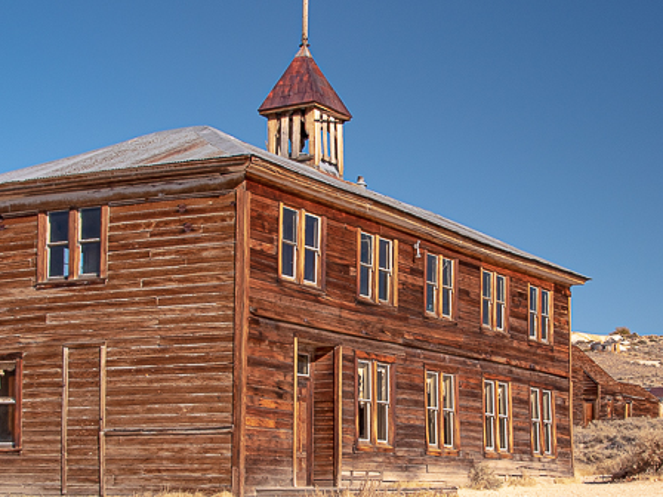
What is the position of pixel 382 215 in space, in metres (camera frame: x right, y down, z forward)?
(1.07, -0.70, 24.48)

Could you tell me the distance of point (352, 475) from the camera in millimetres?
22520

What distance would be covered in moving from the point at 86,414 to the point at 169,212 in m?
3.85

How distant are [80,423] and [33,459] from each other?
121cm

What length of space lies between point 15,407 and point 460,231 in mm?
12374

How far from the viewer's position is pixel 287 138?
2983 centimetres

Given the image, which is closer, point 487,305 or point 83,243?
point 83,243

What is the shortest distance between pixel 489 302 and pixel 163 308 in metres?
11.5

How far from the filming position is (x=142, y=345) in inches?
795

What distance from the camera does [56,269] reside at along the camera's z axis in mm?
21595

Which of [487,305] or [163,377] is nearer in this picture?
[163,377]

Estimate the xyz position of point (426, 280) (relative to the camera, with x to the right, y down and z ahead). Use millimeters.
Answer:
(2181, 729, 26611)

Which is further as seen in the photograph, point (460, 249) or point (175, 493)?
point (460, 249)

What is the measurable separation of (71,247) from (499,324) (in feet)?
42.3

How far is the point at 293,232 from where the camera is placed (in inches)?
855

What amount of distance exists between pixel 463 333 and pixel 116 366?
10.2 m

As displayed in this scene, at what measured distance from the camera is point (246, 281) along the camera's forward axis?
19.7m

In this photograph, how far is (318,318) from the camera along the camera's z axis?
22.2m

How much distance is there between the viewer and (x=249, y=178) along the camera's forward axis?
65.9 ft

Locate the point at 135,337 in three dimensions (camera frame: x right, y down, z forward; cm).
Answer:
(-343, 156, 2026)

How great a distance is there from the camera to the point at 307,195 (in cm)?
2196
